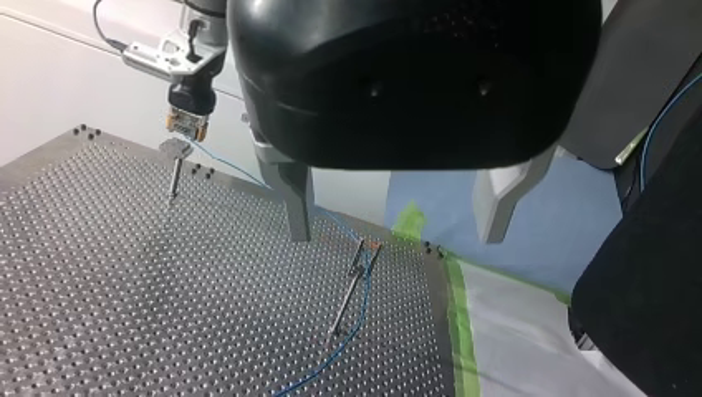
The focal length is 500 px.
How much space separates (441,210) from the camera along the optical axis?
136.7 centimetres

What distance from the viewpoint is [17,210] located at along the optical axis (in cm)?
74.8

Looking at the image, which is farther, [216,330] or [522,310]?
[522,310]

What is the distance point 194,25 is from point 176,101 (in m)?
0.134

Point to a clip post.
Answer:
(356, 273)

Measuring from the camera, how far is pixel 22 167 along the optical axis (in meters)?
0.846

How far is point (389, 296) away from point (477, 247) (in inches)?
18.91

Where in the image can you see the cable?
(240, 169)

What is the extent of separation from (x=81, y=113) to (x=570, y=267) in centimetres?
144.9

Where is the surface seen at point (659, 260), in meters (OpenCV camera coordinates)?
(0.555, 0.085, 0.925)

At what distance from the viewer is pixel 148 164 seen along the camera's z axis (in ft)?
3.285

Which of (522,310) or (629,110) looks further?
(629,110)

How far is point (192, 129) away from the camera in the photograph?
33.02 inches

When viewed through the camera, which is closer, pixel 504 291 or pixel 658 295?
pixel 658 295

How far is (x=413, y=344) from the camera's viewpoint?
2.626 feet

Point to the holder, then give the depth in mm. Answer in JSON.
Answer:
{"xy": [176, 151], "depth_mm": 854}

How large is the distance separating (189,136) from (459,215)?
0.772 m

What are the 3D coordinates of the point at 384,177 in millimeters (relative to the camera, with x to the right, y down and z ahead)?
(87, -112, 1542)

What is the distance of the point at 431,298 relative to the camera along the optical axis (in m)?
0.941

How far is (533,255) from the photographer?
129.8 cm
